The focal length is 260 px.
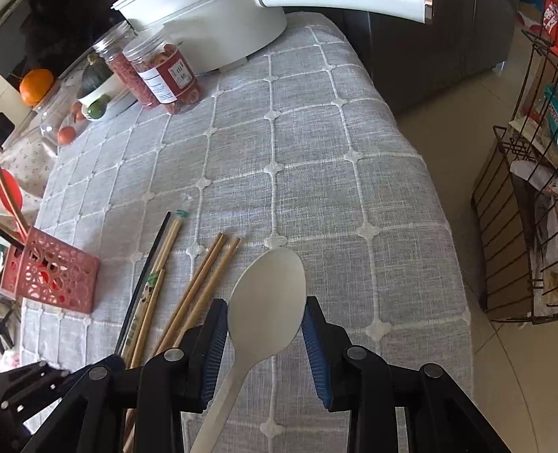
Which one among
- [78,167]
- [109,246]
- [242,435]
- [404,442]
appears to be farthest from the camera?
[78,167]

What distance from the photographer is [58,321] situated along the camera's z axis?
0.750 ft

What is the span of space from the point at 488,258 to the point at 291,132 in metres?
0.406

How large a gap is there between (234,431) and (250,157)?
234mm

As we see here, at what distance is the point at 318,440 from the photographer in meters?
0.128

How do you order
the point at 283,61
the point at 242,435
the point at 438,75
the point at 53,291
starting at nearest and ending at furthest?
the point at 242,435
the point at 53,291
the point at 283,61
the point at 438,75

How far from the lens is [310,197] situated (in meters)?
0.207

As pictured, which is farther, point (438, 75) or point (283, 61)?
point (438, 75)

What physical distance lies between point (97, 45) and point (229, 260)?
336 millimetres

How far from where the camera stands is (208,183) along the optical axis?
241 mm

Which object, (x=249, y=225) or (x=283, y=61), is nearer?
(x=249, y=225)

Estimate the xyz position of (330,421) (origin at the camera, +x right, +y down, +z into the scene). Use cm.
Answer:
(3.6, 12.6, 13.2)

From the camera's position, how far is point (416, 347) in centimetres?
13.8

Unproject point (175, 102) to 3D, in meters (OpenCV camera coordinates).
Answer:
(-0.130, -0.160, 0.287)

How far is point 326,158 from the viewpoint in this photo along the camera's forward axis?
0.712 ft

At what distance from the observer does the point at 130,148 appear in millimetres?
308

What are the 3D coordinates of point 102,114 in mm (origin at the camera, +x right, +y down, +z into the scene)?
(-262, -174, 300)

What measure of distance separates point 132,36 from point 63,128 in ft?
0.986

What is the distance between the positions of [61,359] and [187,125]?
1.116 feet

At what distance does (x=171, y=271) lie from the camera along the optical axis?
0.214 metres

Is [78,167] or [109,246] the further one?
[78,167]

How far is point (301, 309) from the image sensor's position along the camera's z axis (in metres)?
0.118

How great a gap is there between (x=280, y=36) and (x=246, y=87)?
13.2 cm
